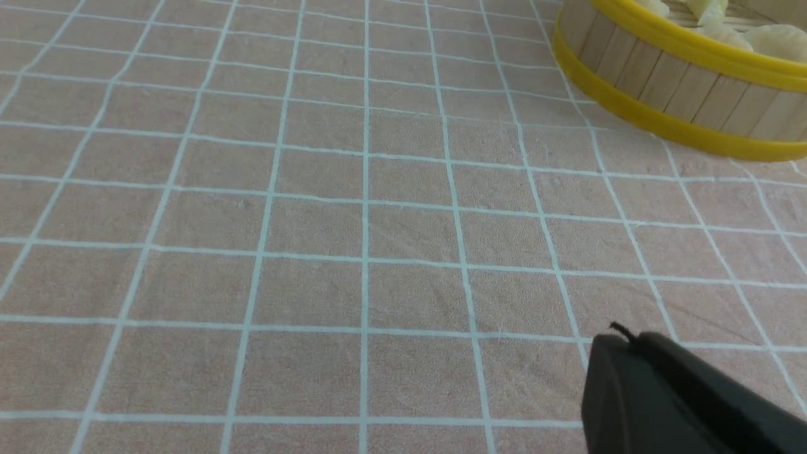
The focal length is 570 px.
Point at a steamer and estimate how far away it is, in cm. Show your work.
Position in the image: (662, 82)
Opposite edges: (663, 137), (700, 34)
Size in the image = √((700 − 663)² + (137 − 34)²) = 109 px
Real size ≈ 6.7 cm
Distance = focal length × real size ÷ size in the image = 570 × 6.7 ÷ 109 = 35.0 cm
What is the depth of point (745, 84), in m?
0.338
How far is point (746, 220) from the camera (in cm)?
33.0
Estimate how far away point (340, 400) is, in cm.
21.7
